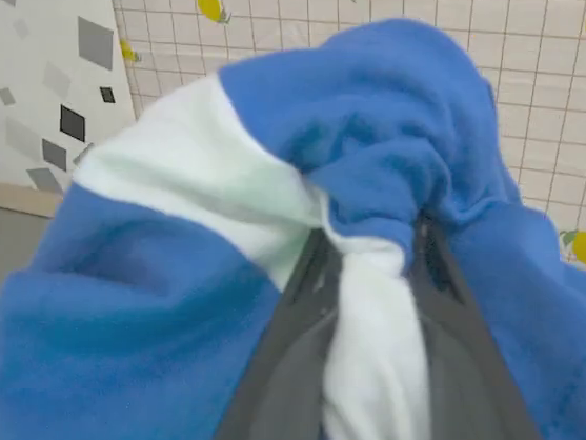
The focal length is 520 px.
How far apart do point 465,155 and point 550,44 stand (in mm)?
681

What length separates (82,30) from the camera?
0.956 m

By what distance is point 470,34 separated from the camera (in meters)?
0.697

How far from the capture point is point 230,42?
0.854m

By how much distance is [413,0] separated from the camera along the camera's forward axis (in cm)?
70.6

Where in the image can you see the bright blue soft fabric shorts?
[158, 339]

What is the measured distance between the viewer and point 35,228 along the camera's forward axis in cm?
126.2

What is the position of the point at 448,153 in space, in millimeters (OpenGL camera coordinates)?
(32, 14, -104)

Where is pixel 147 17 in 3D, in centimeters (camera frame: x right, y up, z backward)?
(-24.7, 34.8, -89.2)

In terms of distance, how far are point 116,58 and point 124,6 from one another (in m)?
0.098

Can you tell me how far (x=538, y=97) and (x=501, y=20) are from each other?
0.124 meters

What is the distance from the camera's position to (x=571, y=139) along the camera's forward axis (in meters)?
0.713

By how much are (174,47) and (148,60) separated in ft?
0.203

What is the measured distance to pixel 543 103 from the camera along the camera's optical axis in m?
0.705

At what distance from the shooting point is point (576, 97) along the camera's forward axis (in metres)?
0.682
